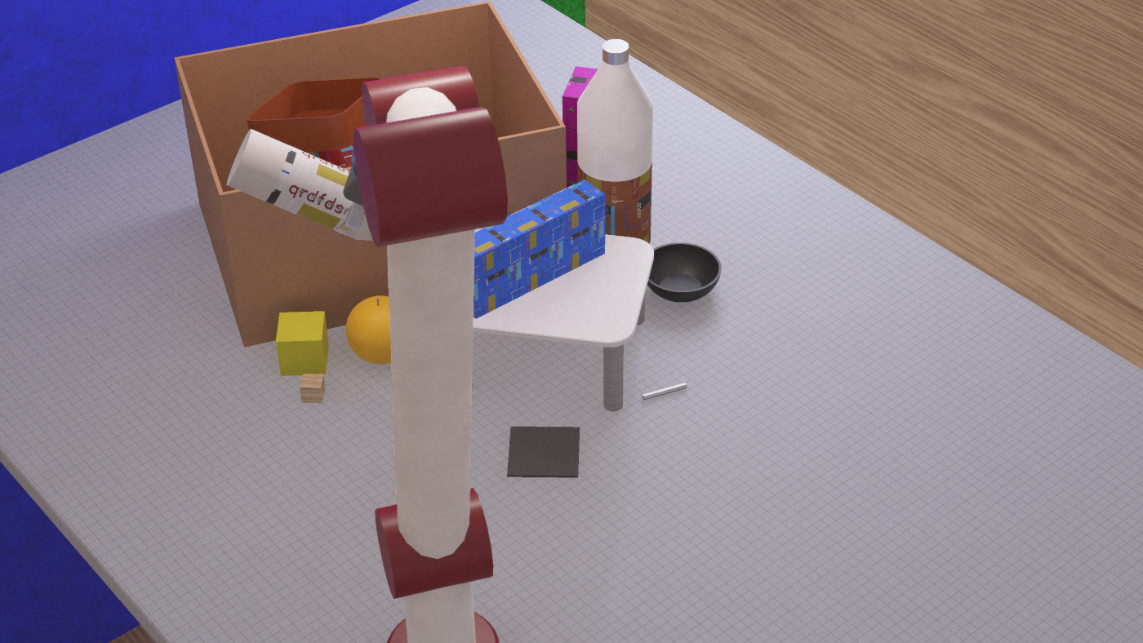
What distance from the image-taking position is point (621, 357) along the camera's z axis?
205.9 centimetres

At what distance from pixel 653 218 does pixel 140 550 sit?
0.792 meters

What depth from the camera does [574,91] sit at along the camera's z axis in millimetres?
2248

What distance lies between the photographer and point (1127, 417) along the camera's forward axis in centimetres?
208.9

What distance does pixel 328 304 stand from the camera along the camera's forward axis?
86.54 inches

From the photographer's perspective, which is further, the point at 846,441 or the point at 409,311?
the point at 846,441

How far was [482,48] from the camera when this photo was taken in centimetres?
240.3

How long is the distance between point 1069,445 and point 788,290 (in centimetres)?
39.4

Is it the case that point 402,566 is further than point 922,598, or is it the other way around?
point 922,598

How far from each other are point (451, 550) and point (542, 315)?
458 mm

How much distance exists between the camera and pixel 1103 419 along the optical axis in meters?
2.086

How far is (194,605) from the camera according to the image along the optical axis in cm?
189.1

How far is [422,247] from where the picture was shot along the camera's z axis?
132.7 centimetres

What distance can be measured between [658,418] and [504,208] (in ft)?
2.723

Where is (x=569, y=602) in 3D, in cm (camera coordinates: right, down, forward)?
(-0.2, 28.3, 188.9)

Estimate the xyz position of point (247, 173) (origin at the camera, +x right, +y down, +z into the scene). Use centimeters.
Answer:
(-31.3, -14.3, 181.2)

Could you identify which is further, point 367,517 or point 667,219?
point 667,219

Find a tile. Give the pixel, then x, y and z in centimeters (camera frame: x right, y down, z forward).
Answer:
[544,452], at (-3.0, 14.3, 205.1)
